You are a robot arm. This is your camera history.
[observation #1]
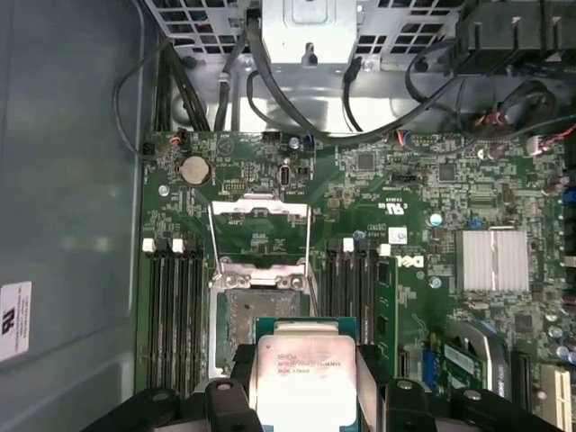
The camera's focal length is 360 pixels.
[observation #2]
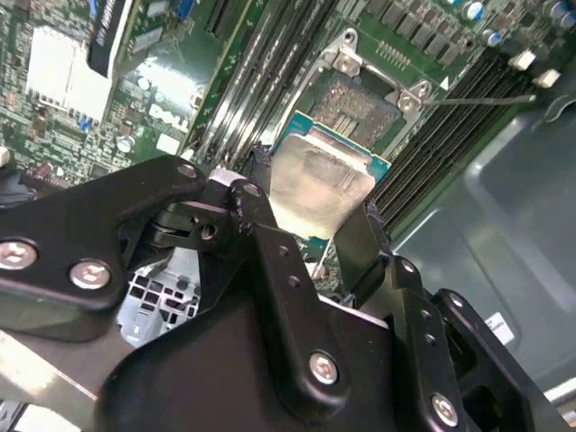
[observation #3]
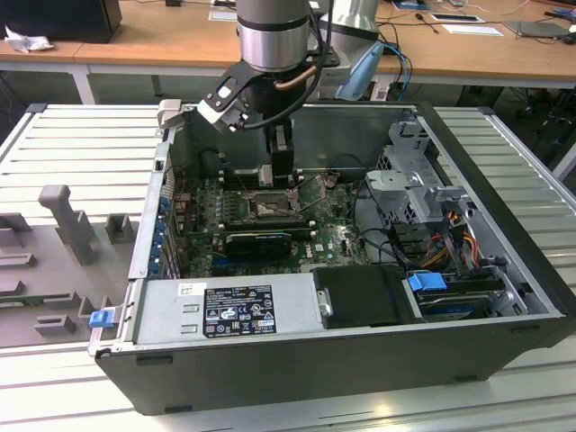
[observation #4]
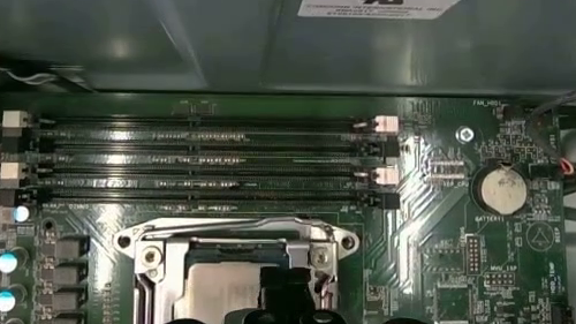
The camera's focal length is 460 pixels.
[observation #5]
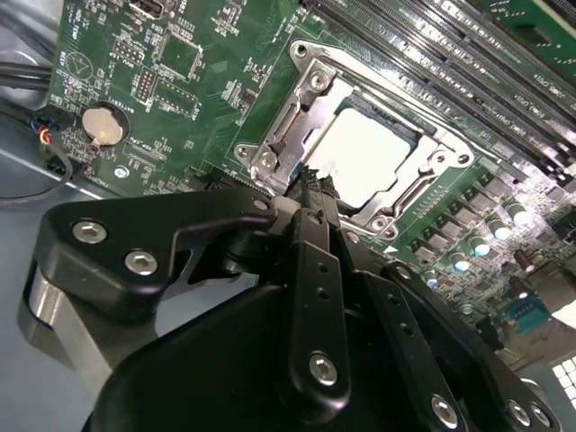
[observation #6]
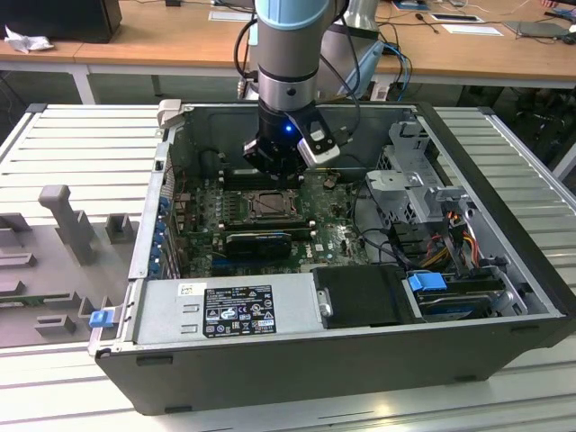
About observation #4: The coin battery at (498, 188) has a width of 2.3cm.
